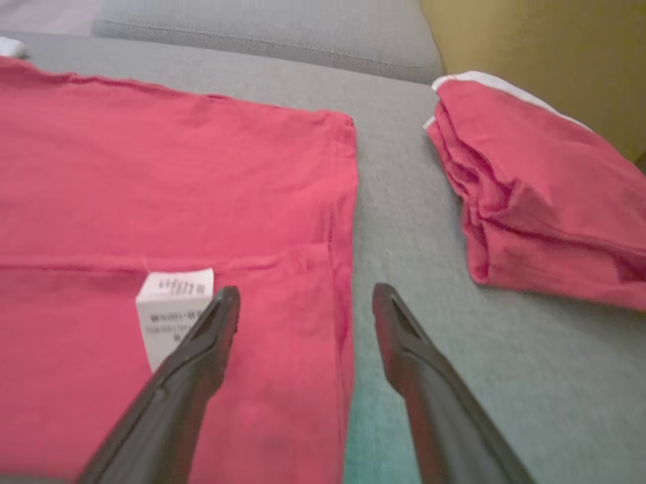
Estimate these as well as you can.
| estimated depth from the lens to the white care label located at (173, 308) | 0.108 m |
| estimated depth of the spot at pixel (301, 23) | 0.491 m |
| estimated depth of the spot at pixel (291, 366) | 0.119 m |
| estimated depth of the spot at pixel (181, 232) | 0.162 m |
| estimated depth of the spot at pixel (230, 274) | 0.145 m |
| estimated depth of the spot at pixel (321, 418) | 0.110 m |
